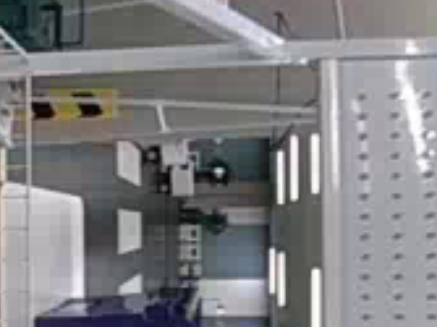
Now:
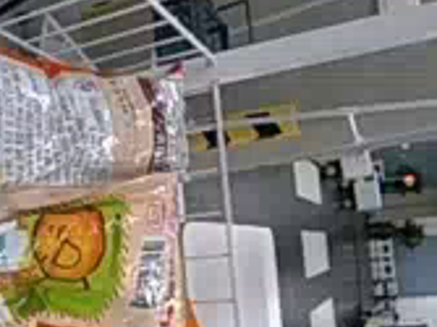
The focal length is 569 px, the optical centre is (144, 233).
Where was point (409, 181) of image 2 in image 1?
[219, 173]
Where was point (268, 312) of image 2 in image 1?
[73, 273]
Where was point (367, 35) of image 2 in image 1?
[128, 62]
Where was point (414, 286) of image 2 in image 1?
[215, 269]
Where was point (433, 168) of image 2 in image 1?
[241, 164]
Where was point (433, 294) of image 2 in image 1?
[230, 277]
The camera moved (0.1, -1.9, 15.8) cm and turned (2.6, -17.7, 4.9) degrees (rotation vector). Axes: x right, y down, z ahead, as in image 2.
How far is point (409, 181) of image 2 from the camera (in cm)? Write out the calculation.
In image 1: (219, 173)
Lens distortion: small
With the camera's turn undone = (219, 173) rotated by (-2.6, 17.7, -4.9) degrees = (406, 180)
Shift in x = 406 - 409 = -3 px, too small to triangulate
Depth by eye ≈ 857.9 cm
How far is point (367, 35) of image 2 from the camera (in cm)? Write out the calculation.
In image 1: (128, 62)
Lens distortion: small
With the camera's turn undone = (128, 62) rotated by (-2.6, 17.7, -4.9) degrees = (293, 79)
Shift in x = 293 - 367 = -74 px
Pixels from centre = 293 - 144 = 149 px
Depth = (focal length * move right - pixels from centre * move ahead) / shift = (569 * 0.1 - 149 * 15.8) / (-74) = (56.9 - 2354.2) / (-74) = -2297.3 / (-74) = 31.0 cm
